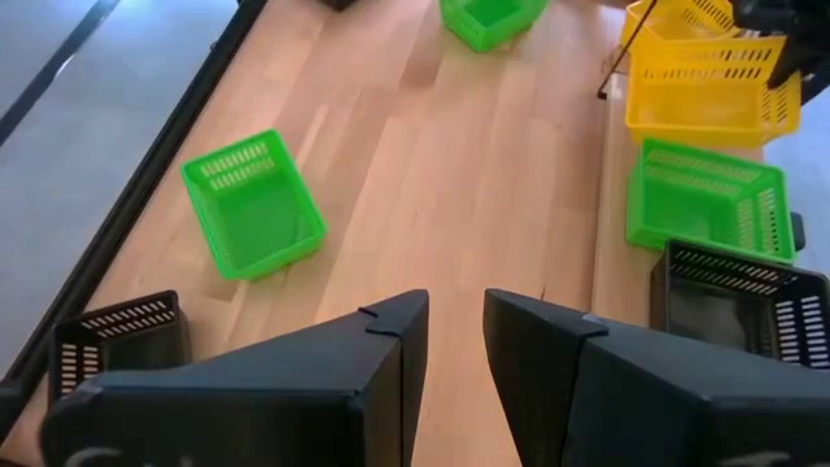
Query: To get to the green basket near (261, 219) in this view, which way must the black basket near (127, 336) slide, left or right?
Result: right
Query: Picture-wise, does getting the black basket near (127, 336) to the green basket near (261, 219) require moving it down or up?
Result: up
Query: Would the fingertips undershoot the green basket near (261, 219) if the gripper advanced 9 in?
Result: Yes.
